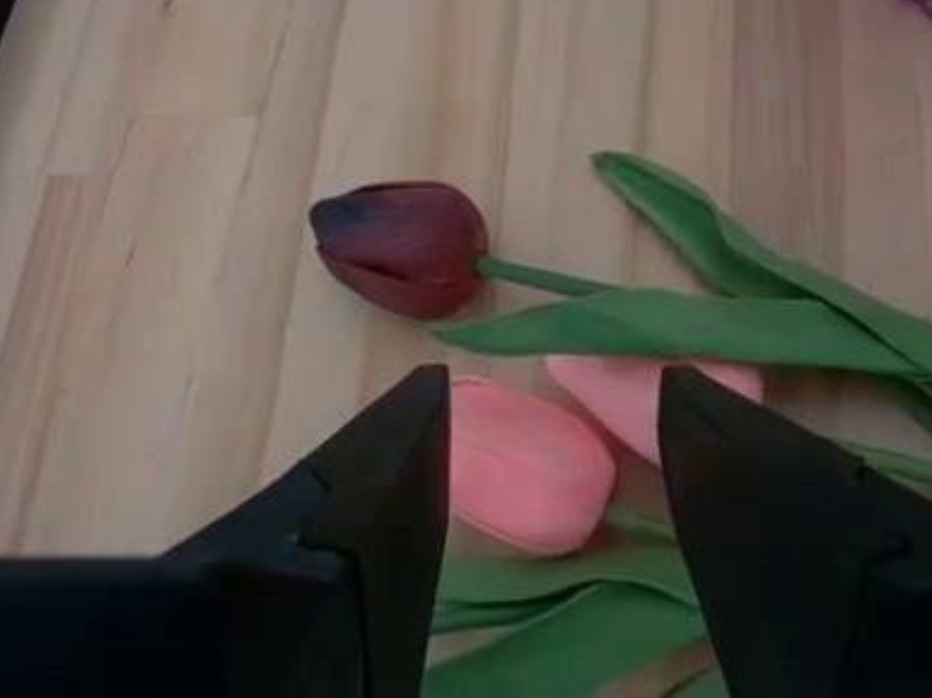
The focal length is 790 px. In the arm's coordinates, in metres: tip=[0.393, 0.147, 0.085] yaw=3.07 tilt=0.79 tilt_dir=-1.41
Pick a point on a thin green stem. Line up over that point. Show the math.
Thin green stem: at (493, 266)
Where the gripper would land: (615, 478)
Error right in the image ~ -0.028 m
Error up in the image ~ 0.054 m
Image right, in the arm's axes = (cos(yaw), sin(yaw)) = (cos(3.07), sin(3.07)) = (-0.997, 0.072)
Image up, in the arm's axes = (-sin(yaw), cos(yaw)) = (-0.072, -0.997)
Move = error right * image right + error up * image up = -0.028 * (-0.997, 0.072) + 0.054 * (-0.072, -0.997) = (0.024, -0.056) m
New position = tip + move = (0.393, 0.147) + (0.024, -0.056) = (0.417, 0.091) m
Distance to move = sqrt(0.024**2 + (-0.056)**2) = 0.061 m
Lined up already (within 0.02 m)? 0.061 >= 0.02, so no
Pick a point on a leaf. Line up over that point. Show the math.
Leaf: at (679, 211)
Where the gripper would land: (615, 478)
Error right in the image ~ 0.019 m
Error up in the image ~ 0.067 m
Image right, in the arm's axes = (cos(yaw), sin(yaw)) = (cos(3.07), sin(3.07)) = (-0.997, 0.072)
Image up, in the arm's axes = (-sin(yaw), cos(yaw)) = (-0.072, -0.997)
Move = error right * image right + error up * image up = 0.019 * (-0.997, 0.072) + 0.067 * (-0.072, -0.997) = (-0.024, -0.065) m
New position = tip + move = (0.393, 0.147) + (-0.024, -0.065) = (0.369, 0.082) m
Distance to move = sqrt((-0.024)**2 + (-0.065)**2) = 0.069 m
Lined up already (within 0.02 m)? 0.069 >= 0.02, so no
